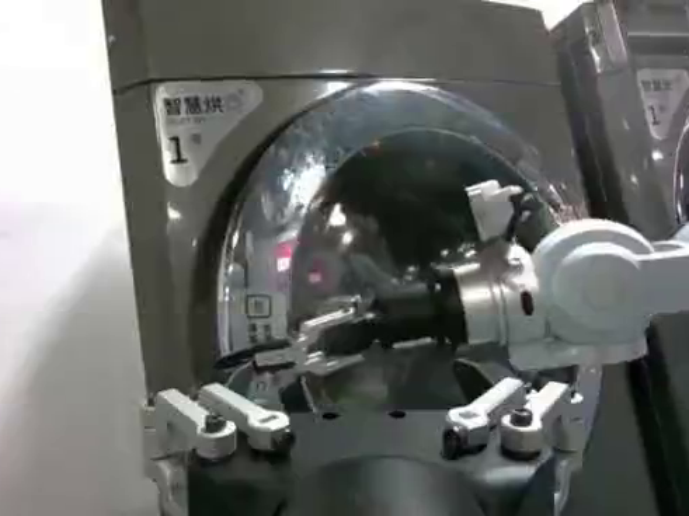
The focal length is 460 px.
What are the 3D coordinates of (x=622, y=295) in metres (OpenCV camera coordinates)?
(0.190, 0.025, 0.320)

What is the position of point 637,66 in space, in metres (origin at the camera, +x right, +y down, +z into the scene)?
(0.499, -0.326, 0.796)

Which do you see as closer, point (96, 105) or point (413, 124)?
point (413, 124)

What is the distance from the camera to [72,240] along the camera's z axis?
1252 millimetres

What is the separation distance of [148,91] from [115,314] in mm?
925

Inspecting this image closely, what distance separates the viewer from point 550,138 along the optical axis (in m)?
0.707

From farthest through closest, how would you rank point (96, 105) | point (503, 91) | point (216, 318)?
point (96, 105), point (503, 91), point (216, 318)

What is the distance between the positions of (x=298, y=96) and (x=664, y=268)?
42.3 cm

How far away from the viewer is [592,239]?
33.0cm

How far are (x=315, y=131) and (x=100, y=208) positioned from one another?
3.245ft

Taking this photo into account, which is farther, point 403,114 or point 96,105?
point 96,105

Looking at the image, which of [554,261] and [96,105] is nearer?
[554,261]

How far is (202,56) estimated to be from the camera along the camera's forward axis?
1.754ft

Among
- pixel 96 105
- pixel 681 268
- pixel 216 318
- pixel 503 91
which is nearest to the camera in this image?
pixel 681 268

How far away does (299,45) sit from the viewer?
57.8cm

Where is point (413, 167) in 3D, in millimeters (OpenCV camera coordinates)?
(87, -116, 594)

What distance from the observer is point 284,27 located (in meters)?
0.575

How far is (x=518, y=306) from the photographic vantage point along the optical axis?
1.087 feet

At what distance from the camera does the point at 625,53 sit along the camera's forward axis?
2.605ft

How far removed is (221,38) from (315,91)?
4.97 inches

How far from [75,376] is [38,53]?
3.003 feet

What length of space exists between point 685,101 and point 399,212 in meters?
0.603

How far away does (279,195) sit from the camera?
53.0 centimetres
